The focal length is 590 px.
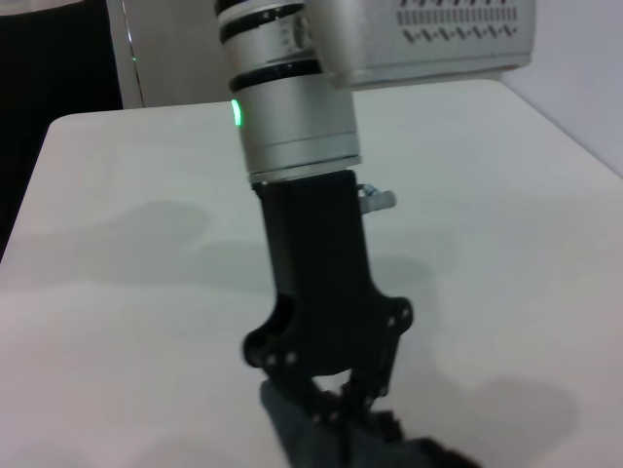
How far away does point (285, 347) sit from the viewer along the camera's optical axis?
0.844 ft

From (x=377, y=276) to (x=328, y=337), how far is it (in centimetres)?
23.1

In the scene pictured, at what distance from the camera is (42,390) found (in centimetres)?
39.5

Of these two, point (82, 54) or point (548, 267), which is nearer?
point (548, 267)

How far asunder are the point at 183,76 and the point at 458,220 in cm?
142.4

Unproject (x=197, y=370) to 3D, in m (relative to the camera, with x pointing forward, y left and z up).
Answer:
(0.410, 0.084, -0.094)

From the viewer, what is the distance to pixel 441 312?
0.455 meters

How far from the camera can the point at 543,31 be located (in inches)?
27.91

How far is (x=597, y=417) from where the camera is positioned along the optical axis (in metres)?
0.380

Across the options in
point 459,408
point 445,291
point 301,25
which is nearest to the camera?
point 301,25

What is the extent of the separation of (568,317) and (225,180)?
0.348m

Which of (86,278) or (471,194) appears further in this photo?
(471,194)

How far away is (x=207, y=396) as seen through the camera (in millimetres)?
392

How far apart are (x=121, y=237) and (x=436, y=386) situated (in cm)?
30.6

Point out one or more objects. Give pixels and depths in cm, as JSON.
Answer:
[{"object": "rag", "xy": [326, 442], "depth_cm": 26.6}]

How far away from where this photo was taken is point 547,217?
1.817 feet

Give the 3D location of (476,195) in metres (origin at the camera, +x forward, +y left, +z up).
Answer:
(0.585, -0.157, 0.040)

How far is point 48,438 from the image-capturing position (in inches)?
14.38
